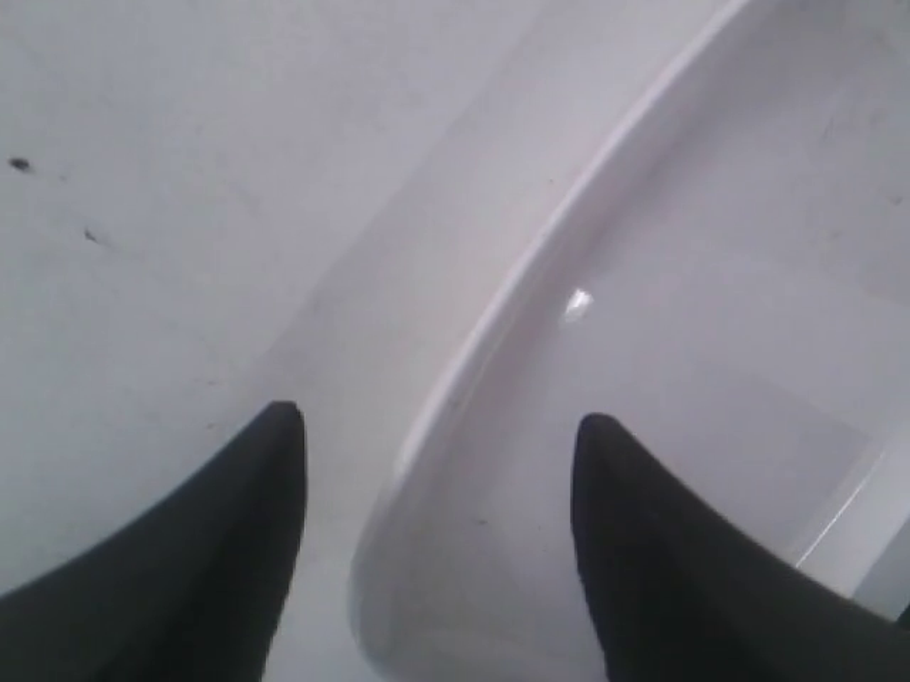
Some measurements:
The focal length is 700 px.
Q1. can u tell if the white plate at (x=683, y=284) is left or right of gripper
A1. Right.

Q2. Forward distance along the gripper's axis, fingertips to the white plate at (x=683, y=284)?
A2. About 95 mm.

